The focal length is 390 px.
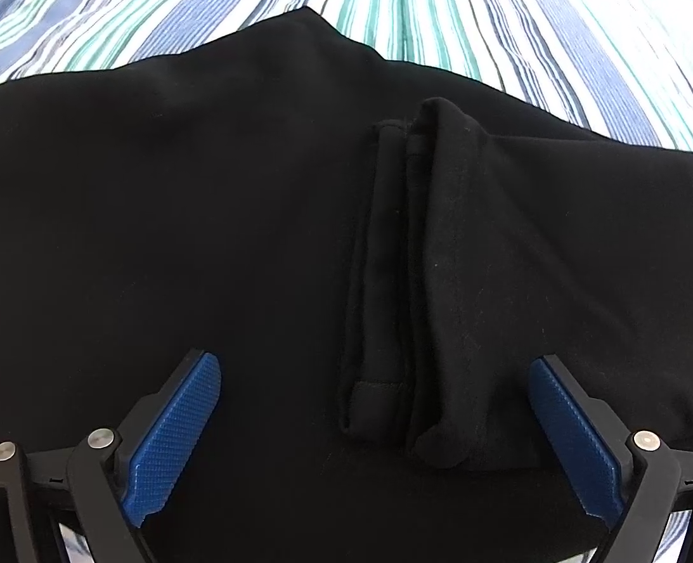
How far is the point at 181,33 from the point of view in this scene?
20.2 cm

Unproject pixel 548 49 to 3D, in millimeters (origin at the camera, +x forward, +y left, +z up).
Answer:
(221, -145, 167)

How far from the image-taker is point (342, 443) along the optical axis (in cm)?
10.2

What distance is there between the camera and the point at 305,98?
14.7 centimetres

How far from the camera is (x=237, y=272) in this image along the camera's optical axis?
12.2 centimetres

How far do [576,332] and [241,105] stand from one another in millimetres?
150

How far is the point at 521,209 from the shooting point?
0.13 meters

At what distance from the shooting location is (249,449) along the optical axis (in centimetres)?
10.0

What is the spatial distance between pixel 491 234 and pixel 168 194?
0.369 feet

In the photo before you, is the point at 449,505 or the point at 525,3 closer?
the point at 449,505

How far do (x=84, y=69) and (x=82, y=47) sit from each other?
0.123ft

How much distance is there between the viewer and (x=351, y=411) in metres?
0.10

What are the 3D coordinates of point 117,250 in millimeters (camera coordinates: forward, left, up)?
(121, 80, 9)

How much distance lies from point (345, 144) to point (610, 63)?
0.25 metres

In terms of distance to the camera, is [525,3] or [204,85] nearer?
[204,85]

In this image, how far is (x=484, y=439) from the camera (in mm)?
97

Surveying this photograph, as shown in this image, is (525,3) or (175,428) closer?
(175,428)

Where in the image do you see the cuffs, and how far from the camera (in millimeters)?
(408, 398), 101 millimeters
